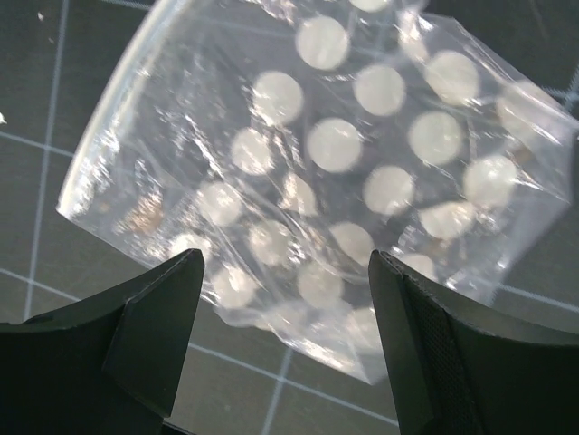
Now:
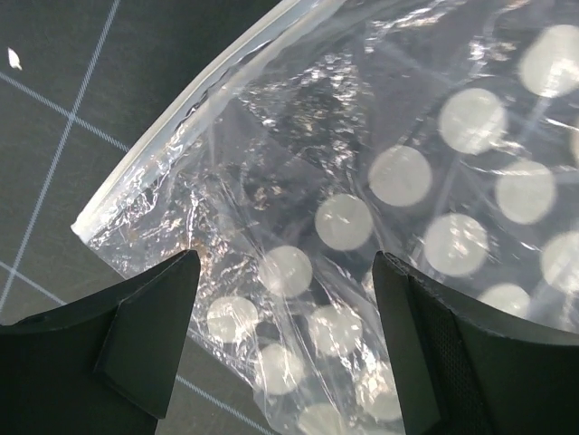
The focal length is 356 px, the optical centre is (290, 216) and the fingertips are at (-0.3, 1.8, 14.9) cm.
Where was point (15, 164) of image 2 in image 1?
[15, 196]
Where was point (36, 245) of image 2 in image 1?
[43, 255]
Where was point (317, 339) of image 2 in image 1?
[260, 254]
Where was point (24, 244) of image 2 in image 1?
[34, 257]
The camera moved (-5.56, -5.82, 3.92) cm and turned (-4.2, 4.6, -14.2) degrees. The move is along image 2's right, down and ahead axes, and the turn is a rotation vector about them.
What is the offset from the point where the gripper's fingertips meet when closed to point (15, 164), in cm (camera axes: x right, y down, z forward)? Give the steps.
In image 1: (15, 196)
Lens distortion: small
With the camera's turn undone = (15, 196) rotated by (4.2, -4.6, 14.2) degrees = (-20, 91)
Parallax in y = 91 - 164 = -73 px
Pixels from centre = 91 - 216 = -125 px
Depth = (focal length * move down - pixels from centre * move ahead) / parallax = (356 * (-5.82) - (-125) * 3.92) / (-73) = (-2071.92 - (-490)) / (-73) = -1581.92 / (-73) = 21.7 cm
Right of the camera ~ -17.1 cm
Down from the camera ~ -3.2 cm
From the fingertips = (right, down, depth) - fingertips = (-17.1, -3.2, 21.7) - (-0.3, 1.8, 14.9) = (-16.8, -5.0, 6.8) cm
If I closed now, would that point be between the fingertips? no
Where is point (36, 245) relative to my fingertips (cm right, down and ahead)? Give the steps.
In image 1: (43, 255)
Lens distortion: small
With the camera's turn undone = (43, 255) rotated by (4.2, -4.6, 14.2) degrees = (-1, 161)
Parallax in y = 161 - 245 = -84 px
Pixels from centre = 161 - 216 = -55 px
Depth = (focal length * move down - pixels from centre * move ahead) / parallax = (356 * (-5.82) - (-55) * 3.92) / (-84) = (-2071.92 - (-215.6)) / (-84) = -1856.32 / (-84) = 22.1 cm
Right of the camera ~ -16.1 cm
Down from the camera ~ 1.8 cm
From the fingertips = (right, down, depth) - fingertips = (-16.1, 1.8, 22.1) - (-0.3, 1.8, 14.9) = (-15.8, 0.0, 7.2) cm
If I closed now, would that point be between the fingertips? no
